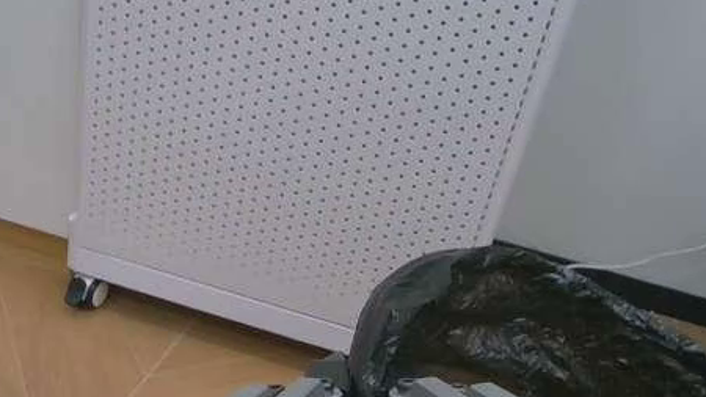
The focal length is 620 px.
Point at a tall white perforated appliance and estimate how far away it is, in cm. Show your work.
Position in the image: (327, 24)
Endpoints: (85, 78), (536, 100)
Size in pixels = √((536 - 85)² + (100 - 78)²) = 452 px
Physical size ≈ 52.2 cm
Distance from the camera = focal length · physical size / size in pixels = 620 · 52.2 / 452 = 71.6 cm
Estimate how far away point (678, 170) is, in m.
1.136
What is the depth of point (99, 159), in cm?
77.8
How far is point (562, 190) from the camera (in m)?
1.202
